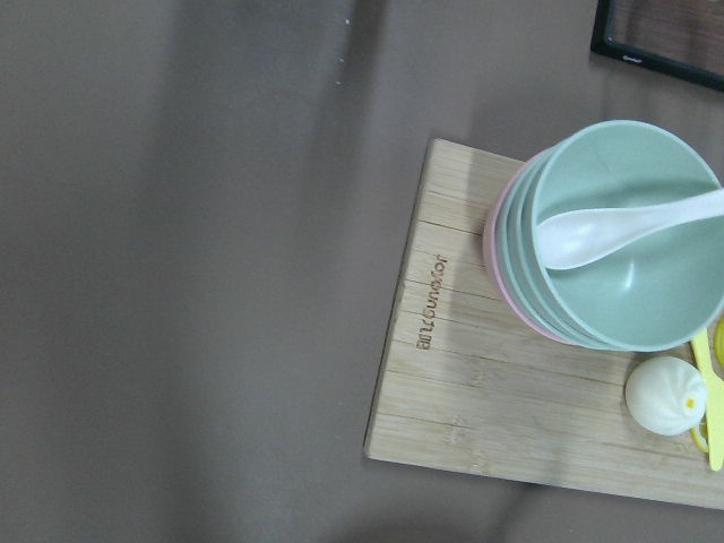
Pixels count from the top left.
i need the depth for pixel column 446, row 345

Pixel column 446, row 345 lies at roughly 15.1 in from the camera.

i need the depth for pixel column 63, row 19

Pixel column 63, row 19 lies at roughly 13.9 in from the camera.

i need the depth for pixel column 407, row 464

Pixel column 407, row 464 lies at roughly 14.9 in from the camera.

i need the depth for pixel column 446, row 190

Pixel column 446, row 190 lies at roughly 15.1 in from the camera.

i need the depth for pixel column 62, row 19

Pixel column 62, row 19 lies at roughly 13.9 in from the camera.

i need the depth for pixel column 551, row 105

Pixel column 551, row 105 lies at roughly 16.3 in from the camera.

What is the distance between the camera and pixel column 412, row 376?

The camera is separated from pixel column 412, row 376 by 14.9 in.

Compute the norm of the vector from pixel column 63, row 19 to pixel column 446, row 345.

As the crow flies, pixel column 63, row 19 to pixel column 446, row 345 is 13.7 in.

